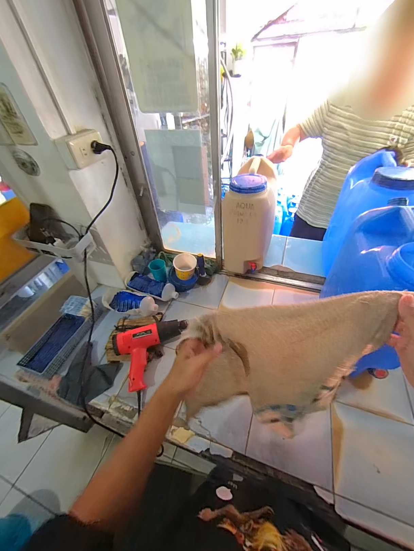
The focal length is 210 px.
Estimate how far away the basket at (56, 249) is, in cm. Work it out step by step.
Edge pixels: (14, 234), (95, 249)
Actual size ~ 29.1 cm
Apparent size = sqrt((95 - 14)**2 + (249 - 234)**2) = 82 px
Depth = focal length * actual size / apparent size = 210 * 29.1 / 82 = 74.5 cm
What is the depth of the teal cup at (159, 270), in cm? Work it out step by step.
Edge pixels: (157, 258), (157, 281)
Actual size ~ 10.2 cm
Apparent size = 281 - 258 = 23 px
Depth = focal length * actual size / apparent size = 210 * 10.2 / 23 = 93.1 cm
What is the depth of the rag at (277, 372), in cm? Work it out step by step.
Edge pixels: (181, 338), (398, 312)
Actual size ~ 43.2 cm
Apparent size = sqrt((398 - 181)**2 + (338 - 312)**2) = 219 px
Depth = focal length * actual size / apparent size = 210 * 43.2 / 219 = 41.4 cm
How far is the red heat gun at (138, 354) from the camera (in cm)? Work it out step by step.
Edge pixels: (112, 345), (187, 325)
Actual size ~ 25.3 cm
Apparent size = sqrt((187 - 112)**2 + (345 - 325)**2) = 78 px
Depth = focal length * actual size / apparent size = 210 * 25.3 / 78 = 68.1 cm
